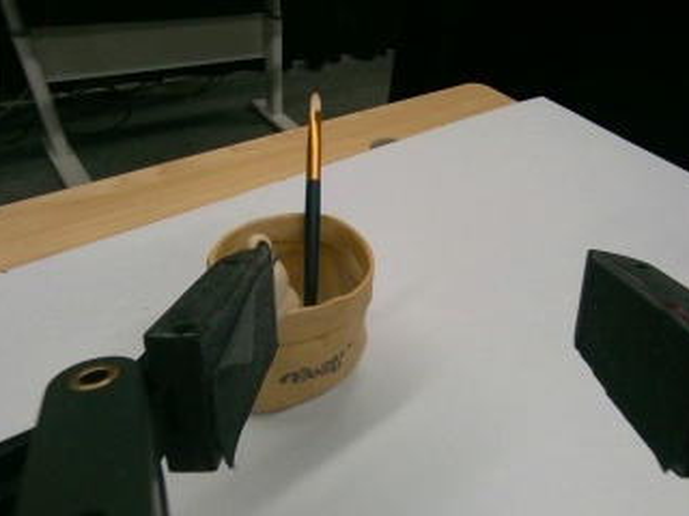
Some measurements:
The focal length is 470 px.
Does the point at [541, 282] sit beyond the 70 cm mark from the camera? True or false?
False
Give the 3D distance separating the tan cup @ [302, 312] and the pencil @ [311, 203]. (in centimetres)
6.4
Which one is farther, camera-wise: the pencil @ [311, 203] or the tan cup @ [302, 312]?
pencil
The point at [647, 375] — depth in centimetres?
7.5
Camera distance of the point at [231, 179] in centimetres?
43.4
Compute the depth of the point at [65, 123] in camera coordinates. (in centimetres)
174.8
